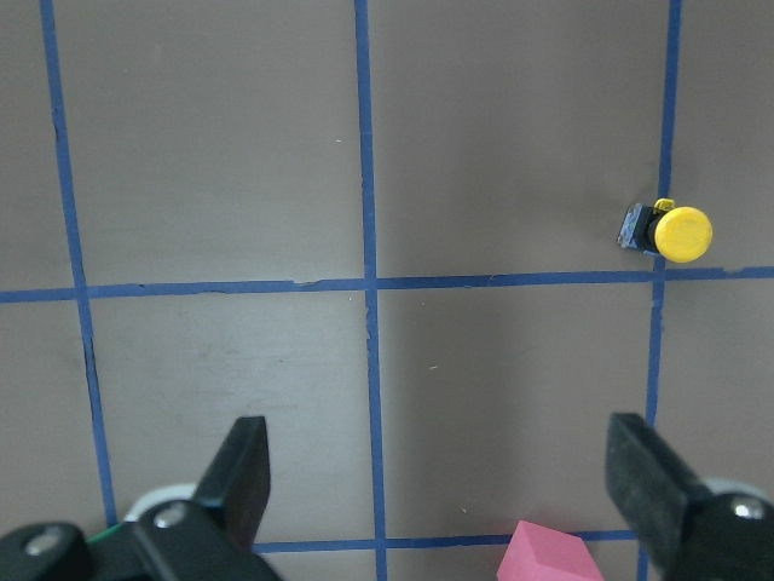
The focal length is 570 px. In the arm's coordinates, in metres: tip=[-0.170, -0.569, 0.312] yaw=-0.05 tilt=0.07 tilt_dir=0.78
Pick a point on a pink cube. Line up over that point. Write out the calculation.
Pink cube: at (541, 553)
Spot straight below the gripper: (401, 278)
Error right in the picture ≈ 0.109 m
Error up in the picture ≈ -0.221 m
Picture right, in the arm's axes = (cos(yaw), sin(yaw)) = (cos(-0.05), sin(-0.05)) = (0.999, -0.050)
Picture up, in the arm's axes = (-sin(yaw), cos(yaw)) = (0.050, 0.999)
Move = error right × picture right + error up × picture up = 0.109 × (0.999, -0.050) + (-0.221) × (0.050, 0.999) = (0.098, -0.226) m
Goal = tip + move = (-0.170, -0.569) + (0.098, -0.226) = (-0.072, -0.795) m
Length of the move = √(0.098² + (-0.226)²) = 0.246 m
Lined up to begin with (within 0.02 m)? 0.246 ≥ 0.02, so no
